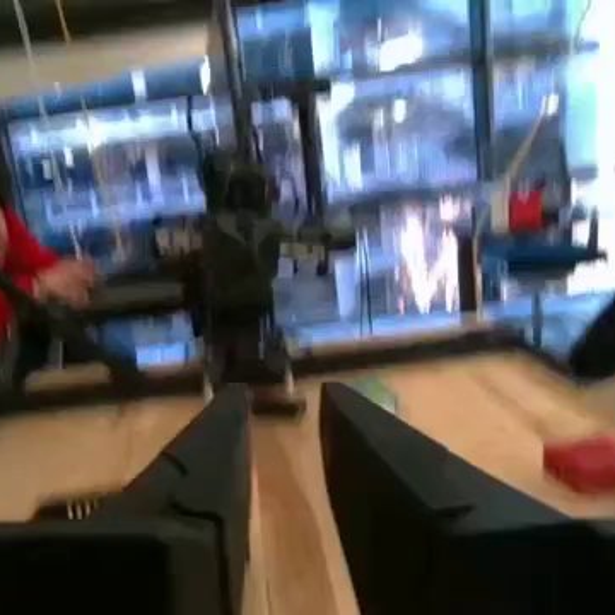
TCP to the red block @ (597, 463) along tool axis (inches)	9.9
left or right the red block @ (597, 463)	right
